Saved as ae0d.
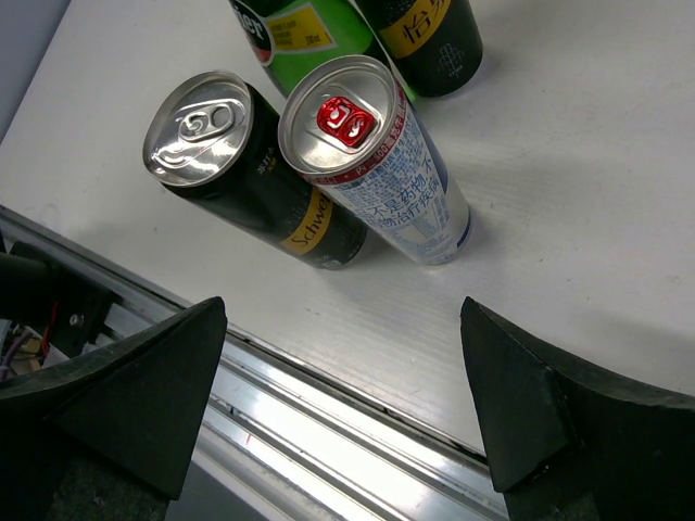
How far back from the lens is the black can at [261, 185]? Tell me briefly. 19.4 cm or so.
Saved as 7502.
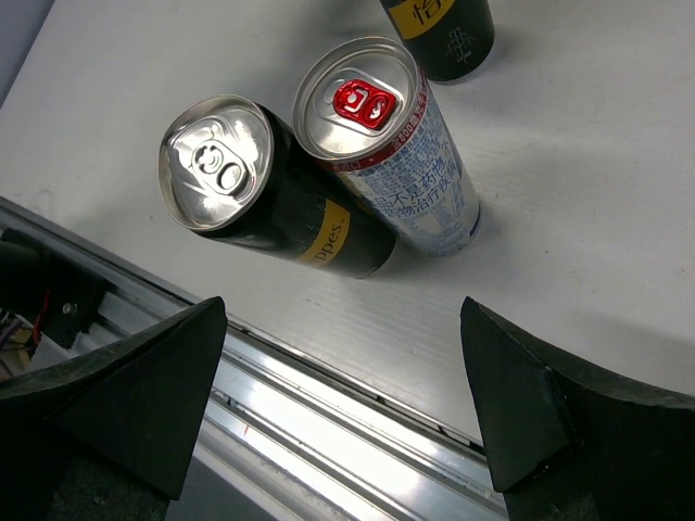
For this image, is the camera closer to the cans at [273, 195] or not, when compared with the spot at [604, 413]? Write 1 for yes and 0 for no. 0
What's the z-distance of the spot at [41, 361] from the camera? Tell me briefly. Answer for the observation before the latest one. It's about 42.3 cm away.
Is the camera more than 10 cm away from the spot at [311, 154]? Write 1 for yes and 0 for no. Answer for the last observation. 1
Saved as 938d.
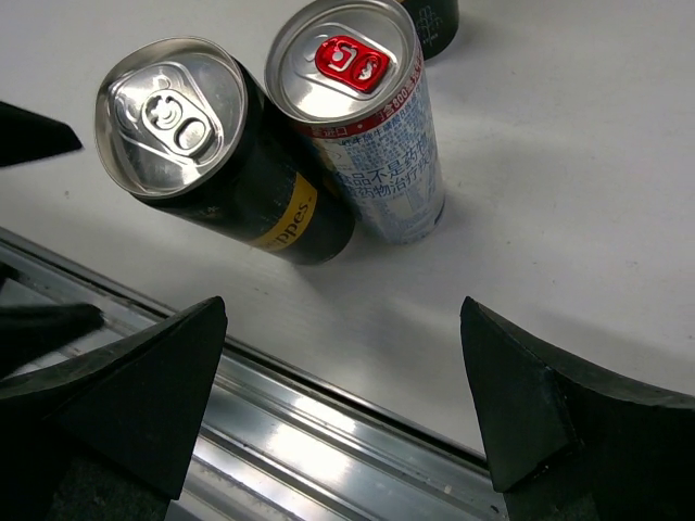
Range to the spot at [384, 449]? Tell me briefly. About 22.6 cm from the camera.
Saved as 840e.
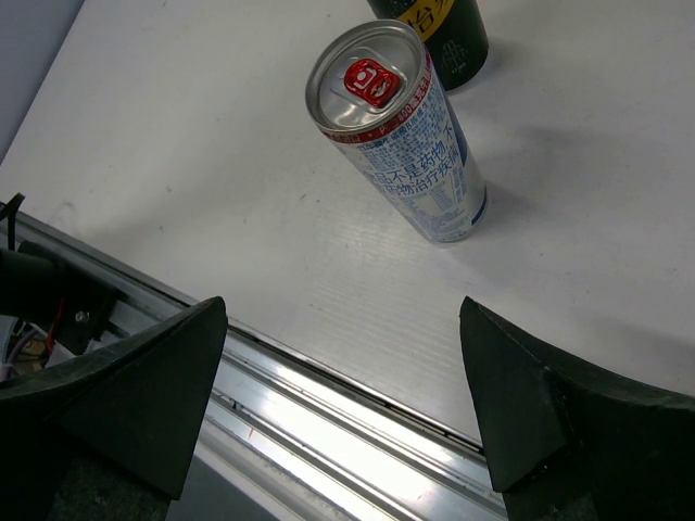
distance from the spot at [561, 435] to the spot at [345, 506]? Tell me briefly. About 21.9 cm.
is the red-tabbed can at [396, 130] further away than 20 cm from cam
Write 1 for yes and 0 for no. 0
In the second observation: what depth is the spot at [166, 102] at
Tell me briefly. The depth is 46.9 cm.
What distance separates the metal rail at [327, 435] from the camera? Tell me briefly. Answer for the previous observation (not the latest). About 23.6 cm from the camera.
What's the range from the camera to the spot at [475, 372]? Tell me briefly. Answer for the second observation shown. Looks like 12.9 cm.
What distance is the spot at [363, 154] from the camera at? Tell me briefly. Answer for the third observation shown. It's about 14.9 cm away.
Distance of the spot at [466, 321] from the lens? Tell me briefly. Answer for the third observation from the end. The camera is 14.1 cm from the spot at [466, 321].
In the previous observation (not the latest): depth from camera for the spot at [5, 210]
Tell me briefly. Around 35.1 cm.
